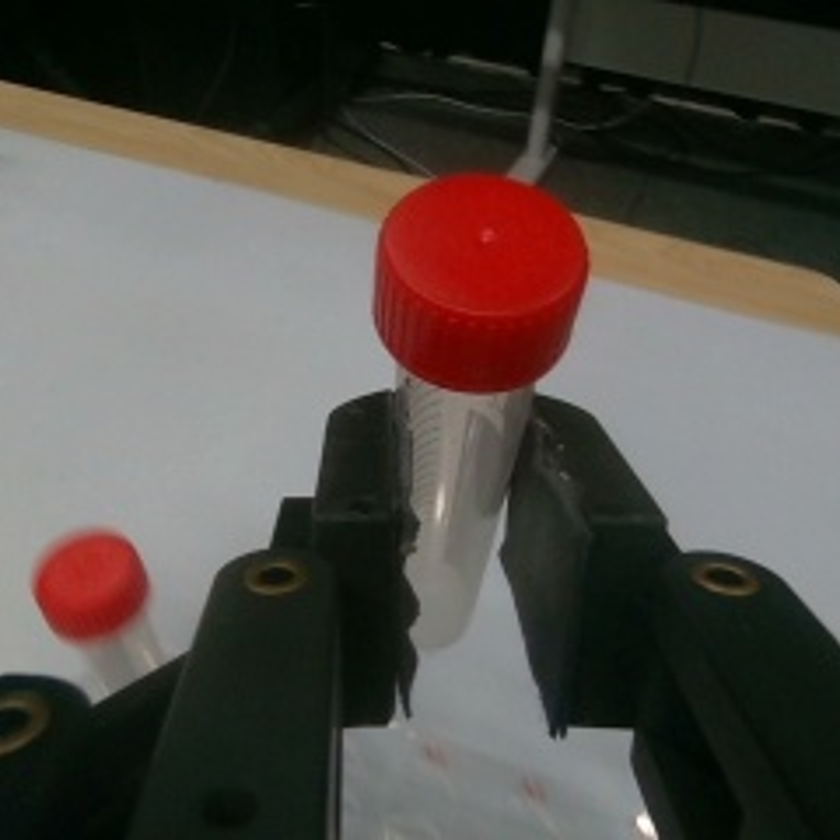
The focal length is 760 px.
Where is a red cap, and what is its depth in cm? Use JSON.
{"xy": [481, 250], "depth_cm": 5.9}
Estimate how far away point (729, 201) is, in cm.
169.1
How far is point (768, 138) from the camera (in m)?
1.919
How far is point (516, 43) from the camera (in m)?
2.075
